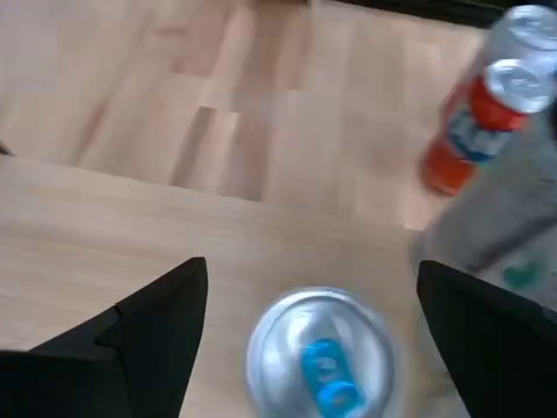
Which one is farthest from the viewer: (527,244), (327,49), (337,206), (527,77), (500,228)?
(327,49)

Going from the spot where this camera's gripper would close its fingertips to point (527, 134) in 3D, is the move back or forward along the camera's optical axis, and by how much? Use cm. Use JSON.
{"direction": "forward", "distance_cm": 5.6}

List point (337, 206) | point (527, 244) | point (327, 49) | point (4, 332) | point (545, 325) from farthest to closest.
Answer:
point (327, 49)
point (337, 206)
point (4, 332)
point (527, 244)
point (545, 325)

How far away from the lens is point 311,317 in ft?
0.87

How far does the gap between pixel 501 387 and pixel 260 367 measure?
0.20 meters

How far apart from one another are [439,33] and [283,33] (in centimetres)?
20.5

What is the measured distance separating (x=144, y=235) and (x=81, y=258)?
46 mm

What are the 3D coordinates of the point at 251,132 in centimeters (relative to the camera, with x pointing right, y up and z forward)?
(-2.8, 7.9, 38.9)

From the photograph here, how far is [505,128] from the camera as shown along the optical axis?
0.898 ft

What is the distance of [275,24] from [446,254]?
0.36 metres

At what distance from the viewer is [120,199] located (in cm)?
29.7

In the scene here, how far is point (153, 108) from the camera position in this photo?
395 mm

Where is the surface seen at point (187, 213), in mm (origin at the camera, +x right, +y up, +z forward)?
(-71, -3, 295)

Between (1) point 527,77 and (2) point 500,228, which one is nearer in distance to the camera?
(2) point 500,228

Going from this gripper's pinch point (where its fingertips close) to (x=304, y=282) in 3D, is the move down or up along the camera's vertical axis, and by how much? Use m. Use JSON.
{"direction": "down", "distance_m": 0.036}

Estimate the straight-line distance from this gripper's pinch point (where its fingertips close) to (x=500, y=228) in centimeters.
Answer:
13.0

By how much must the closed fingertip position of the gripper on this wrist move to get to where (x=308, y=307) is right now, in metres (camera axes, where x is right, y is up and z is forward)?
(0.008, -0.051, 0.158)

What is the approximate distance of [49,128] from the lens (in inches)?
14.74

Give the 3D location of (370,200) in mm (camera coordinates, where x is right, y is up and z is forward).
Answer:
(89, 8, 362)

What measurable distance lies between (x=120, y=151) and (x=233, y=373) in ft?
0.79

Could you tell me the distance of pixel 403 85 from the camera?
1.429ft

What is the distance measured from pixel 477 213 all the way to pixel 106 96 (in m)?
0.37

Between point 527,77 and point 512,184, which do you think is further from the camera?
point 527,77

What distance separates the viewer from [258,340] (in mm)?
255

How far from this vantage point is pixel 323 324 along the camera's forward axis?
0.861 feet

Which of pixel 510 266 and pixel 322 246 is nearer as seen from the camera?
pixel 510 266

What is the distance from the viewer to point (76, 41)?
0.43 meters
